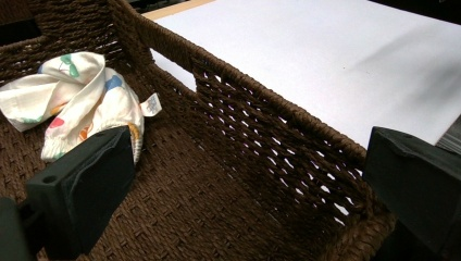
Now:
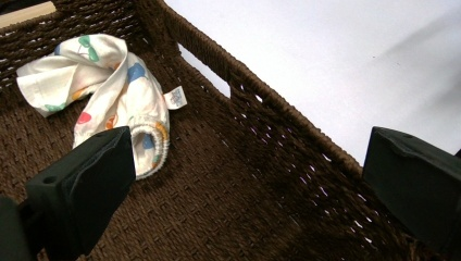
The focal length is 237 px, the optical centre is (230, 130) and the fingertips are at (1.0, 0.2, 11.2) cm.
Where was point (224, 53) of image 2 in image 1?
[184, 41]
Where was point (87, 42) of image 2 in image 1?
[68, 60]
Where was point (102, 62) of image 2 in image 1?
[82, 77]
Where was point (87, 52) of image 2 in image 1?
[68, 69]
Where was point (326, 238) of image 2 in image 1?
[304, 226]
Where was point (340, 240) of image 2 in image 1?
[316, 221]
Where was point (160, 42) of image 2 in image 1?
[138, 58]
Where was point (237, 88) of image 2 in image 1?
[200, 74]
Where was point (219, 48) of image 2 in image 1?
[180, 38]
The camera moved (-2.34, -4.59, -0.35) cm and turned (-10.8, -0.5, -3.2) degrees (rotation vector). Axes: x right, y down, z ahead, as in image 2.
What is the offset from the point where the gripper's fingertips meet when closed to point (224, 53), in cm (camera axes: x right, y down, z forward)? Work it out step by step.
Same point in image 1: (184, 41)
Lens distortion: small
Corrected for the turn = (184, 41) rotated by (10.8, 0.5, 3.2) degrees = (189, -17)
Parallax in y = -17 − 53 = -70 px
Pixels from centre = -17 − 130 = -147 px
Depth = (focal length × move down − pixels from centre × move ahead) ÷ parallax = (237 × (-4.59) − (-147) × (-0.35)) ÷ (-70) = (-1087.83 − 51.45) ÷ (-70) = -1139.28 ÷ (-70) = 16.3 cm
Right of the camera = (x − centre x) × depth ÷ focal length = (224 − 230) × 16.3 ÷ 237 = -0.4 cm
Down from the camera = (y − centre y) × depth ÷ focal length = (53 − 130) × 16.3 ÷ 237 = -5.3 cm
Offset = (right, down, depth) − fingertips = (-0.4, -5.3, 16.3) − (1.0, 0.2, 11.2) = (-1.4, -5.5, 5.1) cm
Between the fingers? no
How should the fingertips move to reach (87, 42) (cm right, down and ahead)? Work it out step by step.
Same point in image 1: (68, 60)
Lens distortion: small
Corrected for the turn = (68, 60) rotated by (10.8, 0.5, 3.2) degrees = (64, -1)
Parallax in y = -1 − 42 = -43 px
Pixels from centre = -1 − 130 = -131 px
Depth = (focal length × move down − pixels from centre × move ahead) ÷ parallax = (237 × (-4.59) − (-131) × (-0.35)) ÷ (-43) = (-1087.83 − 45.85) ÷ (-43) = -1133.68 ÷ (-43) = 26.4 cm
Right of the camera ≈ -16.1 cm
Down from the camera ≈ -9.9 cm
Offset = (right, down, depth) − fingertips = (-16.1, -9.9, 26.4) − (1.0, 0.2, 11.2) = (-17.1, -10.1, 15.2) cm
Between the fingers? no
